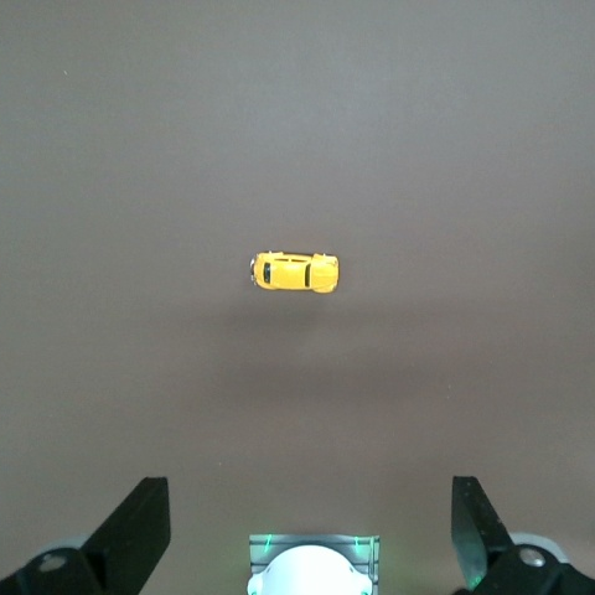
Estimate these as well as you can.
1. Before I pick it up, is the yellow beetle car wider than 28 millimetres? Answer in JSON.
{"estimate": true}
2. Please tell me the depth of the yellow beetle car as seen from the camera. Answer in mm. Answer in JSON.
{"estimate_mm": 583}
3. Longest side of the yellow beetle car — how long, in mm? Answer in JSON.
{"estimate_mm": 107}
